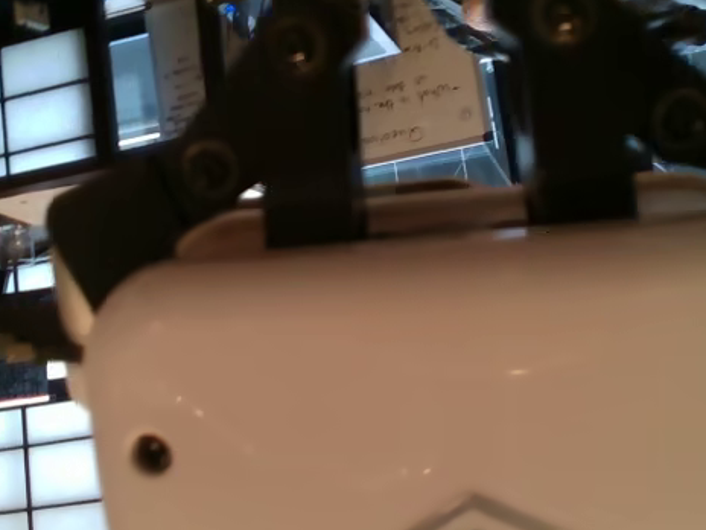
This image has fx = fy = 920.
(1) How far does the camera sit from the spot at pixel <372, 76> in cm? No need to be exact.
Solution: ~225 centimeters.
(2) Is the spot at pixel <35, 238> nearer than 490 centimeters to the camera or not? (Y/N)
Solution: Y.
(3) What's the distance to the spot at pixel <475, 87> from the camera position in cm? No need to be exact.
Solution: ~218 centimeters.
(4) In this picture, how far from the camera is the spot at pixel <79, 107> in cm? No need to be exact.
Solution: ~234 centimeters.
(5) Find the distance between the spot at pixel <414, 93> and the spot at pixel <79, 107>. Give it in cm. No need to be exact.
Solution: ~85 centimeters.
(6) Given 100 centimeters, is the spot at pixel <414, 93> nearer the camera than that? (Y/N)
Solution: N.
